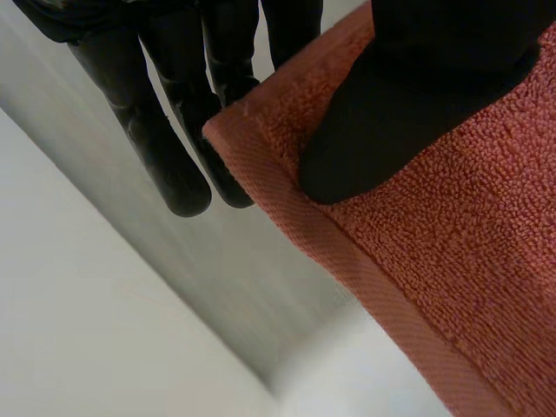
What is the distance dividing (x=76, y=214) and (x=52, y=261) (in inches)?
4.23

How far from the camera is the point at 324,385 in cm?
42.9

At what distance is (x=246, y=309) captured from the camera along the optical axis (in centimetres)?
61.7

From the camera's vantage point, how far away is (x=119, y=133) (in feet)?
1.846

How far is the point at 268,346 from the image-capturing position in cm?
62.8

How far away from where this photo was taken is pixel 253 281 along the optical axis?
0.609 meters

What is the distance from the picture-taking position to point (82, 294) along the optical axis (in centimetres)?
44.3

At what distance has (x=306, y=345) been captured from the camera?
541mm

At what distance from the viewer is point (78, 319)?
1.366 ft

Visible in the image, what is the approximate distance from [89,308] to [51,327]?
0.050 meters

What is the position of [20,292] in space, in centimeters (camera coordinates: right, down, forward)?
(-30.2, 9.5, 39.5)

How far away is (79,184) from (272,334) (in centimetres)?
42.6

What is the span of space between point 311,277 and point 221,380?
0.223m

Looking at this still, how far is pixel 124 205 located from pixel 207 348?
0.276 metres

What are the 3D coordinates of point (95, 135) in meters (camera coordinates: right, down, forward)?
(-0.303, -0.125, 0.561)

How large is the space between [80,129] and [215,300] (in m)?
0.370

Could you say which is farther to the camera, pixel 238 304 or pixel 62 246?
pixel 238 304

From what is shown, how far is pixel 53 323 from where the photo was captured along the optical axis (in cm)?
39.3

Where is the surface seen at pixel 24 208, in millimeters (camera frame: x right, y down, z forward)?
(-354, -3, 470)
